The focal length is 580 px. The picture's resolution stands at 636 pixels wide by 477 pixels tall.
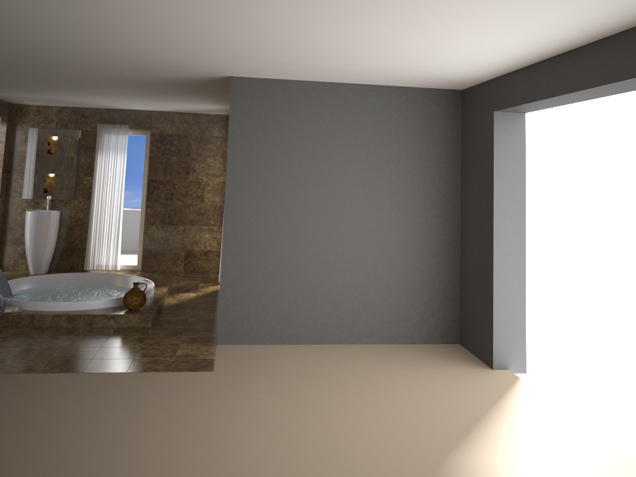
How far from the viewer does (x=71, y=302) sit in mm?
6157

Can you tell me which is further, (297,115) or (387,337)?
(387,337)

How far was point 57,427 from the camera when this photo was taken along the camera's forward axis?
385 centimetres

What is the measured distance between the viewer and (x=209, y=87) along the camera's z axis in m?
6.16

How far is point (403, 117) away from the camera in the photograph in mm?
5652

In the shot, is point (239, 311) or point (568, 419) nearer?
point (568, 419)

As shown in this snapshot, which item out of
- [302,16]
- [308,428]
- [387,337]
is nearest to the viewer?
[302,16]

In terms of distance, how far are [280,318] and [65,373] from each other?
73.2 inches

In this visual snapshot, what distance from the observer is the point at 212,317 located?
6.62 metres

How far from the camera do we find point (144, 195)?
919cm

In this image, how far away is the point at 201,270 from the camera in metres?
9.34

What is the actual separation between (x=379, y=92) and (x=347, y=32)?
2.12m

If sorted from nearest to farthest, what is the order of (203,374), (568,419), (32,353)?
(568,419) → (203,374) → (32,353)

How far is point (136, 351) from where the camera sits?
5.37 metres

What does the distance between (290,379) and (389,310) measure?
141 cm

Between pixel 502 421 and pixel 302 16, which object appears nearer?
pixel 302 16

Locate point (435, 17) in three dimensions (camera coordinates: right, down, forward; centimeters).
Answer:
(67, -124, 311)

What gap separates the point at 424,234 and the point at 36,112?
641 cm

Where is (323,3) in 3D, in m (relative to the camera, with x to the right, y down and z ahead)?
(0.03, -1.24, 2.92)

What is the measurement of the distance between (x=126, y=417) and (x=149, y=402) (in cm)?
26

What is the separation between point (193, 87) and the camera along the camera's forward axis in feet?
20.5

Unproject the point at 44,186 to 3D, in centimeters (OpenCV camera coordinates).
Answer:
(-417, -80, 886)

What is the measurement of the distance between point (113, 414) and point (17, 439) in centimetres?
57
